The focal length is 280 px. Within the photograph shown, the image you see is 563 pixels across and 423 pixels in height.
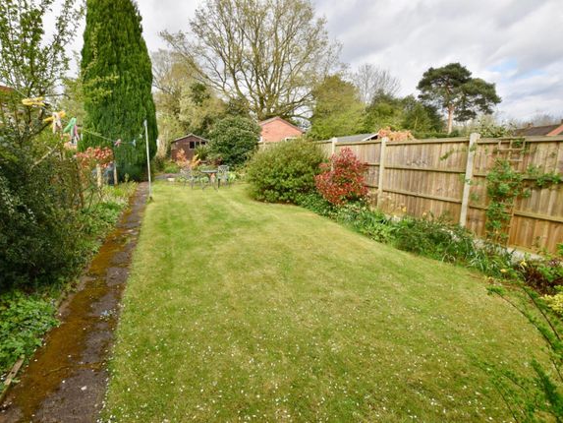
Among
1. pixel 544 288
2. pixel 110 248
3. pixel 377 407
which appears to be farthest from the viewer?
pixel 110 248

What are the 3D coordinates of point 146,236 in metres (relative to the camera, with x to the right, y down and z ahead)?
(-2.84, 0.53, 5.81)

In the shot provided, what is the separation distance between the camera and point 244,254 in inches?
196

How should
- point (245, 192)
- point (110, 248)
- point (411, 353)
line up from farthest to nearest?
point (245, 192) → point (110, 248) → point (411, 353)

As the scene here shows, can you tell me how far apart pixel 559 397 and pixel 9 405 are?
10.8 ft

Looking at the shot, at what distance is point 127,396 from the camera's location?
6.95 feet

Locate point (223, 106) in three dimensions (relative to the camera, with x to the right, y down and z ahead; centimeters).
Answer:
(-506, -903, 2426)

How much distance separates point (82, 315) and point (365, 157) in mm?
6974

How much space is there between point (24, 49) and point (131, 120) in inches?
398

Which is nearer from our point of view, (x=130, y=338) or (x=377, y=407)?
(x=377, y=407)

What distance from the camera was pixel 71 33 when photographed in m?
3.91

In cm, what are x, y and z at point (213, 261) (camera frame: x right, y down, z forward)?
(-113, 82, 465)

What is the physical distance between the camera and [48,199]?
11.4ft

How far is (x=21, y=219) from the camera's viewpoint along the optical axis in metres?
3.04

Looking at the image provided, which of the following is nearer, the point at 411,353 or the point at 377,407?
the point at 377,407

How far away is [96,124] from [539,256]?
14.9m

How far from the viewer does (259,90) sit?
23.4 metres

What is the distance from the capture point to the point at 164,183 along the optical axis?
43.6ft

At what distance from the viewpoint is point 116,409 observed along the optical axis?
6.60ft

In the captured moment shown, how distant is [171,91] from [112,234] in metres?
24.9

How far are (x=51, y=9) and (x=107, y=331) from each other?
422 cm

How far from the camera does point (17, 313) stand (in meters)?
2.89

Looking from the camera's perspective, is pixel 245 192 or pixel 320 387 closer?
pixel 320 387
